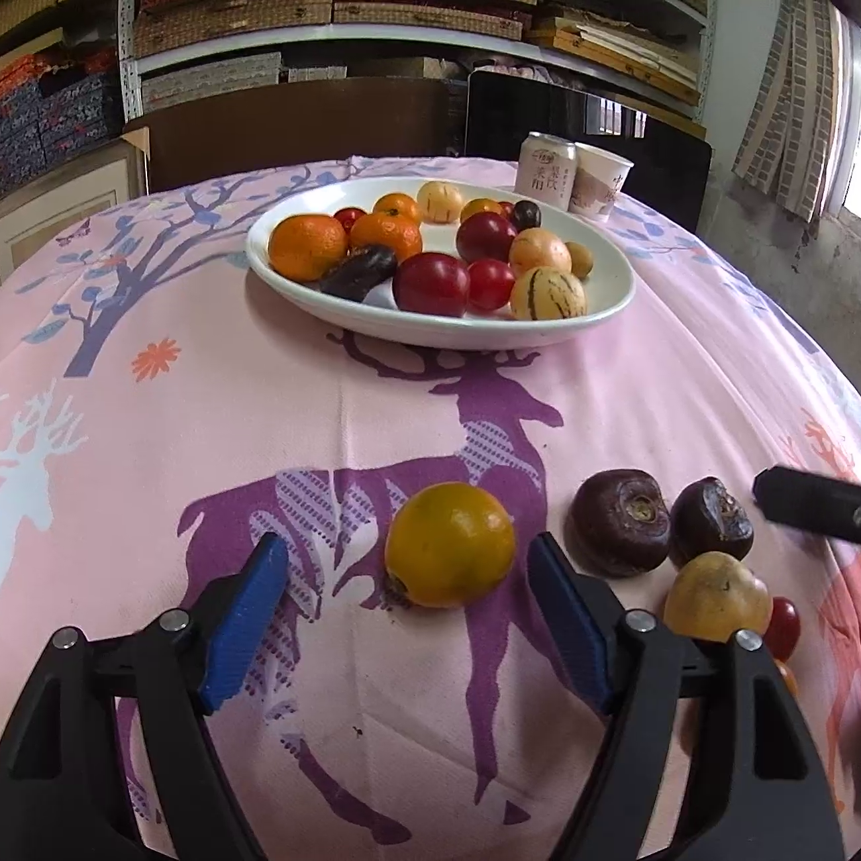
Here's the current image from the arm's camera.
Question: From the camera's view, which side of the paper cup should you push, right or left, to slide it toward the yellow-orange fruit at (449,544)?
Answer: Right.

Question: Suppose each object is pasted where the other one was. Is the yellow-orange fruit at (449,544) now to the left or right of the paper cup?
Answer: Right.

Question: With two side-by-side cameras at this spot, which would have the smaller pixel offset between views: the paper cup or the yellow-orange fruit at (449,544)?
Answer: The paper cup.

